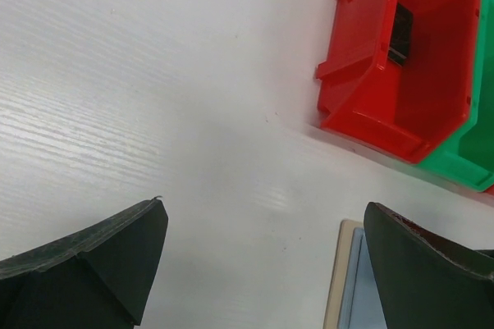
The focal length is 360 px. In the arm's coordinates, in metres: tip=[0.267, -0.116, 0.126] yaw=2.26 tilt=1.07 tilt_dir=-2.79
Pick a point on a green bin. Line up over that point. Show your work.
Green bin: at (488, 147)
Going straight down, the gripper lands at: (180, 205)
Offset right in the image ~ 0.340 m
Offset up in the image ~ 0.067 m
Image right, in the arm's axes = (cos(yaw), sin(yaw)) = (cos(2.26), sin(2.26)) = (-0.636, 0.772)
Image up, in the arm's axes = (-sin(yaw), cos(yaw)) = (-0.772, -0.636)
Move = offset right * image right + offset up * image up = 0.340 * (-0.636, 0.772) + 0.067 * (-0.772, -0.636) = (-0.268, 0.220) m
Goal = tip + move = (0.267, -0.116) + (-0.268, 0.220) = (-0.001, 0.104) m
Distance to move = sqrt((-0.268)**2 + 0.220**2) = 0.347 m
Lined up before the move (within 0.02 m)? 0.347 >= 0.02, so no
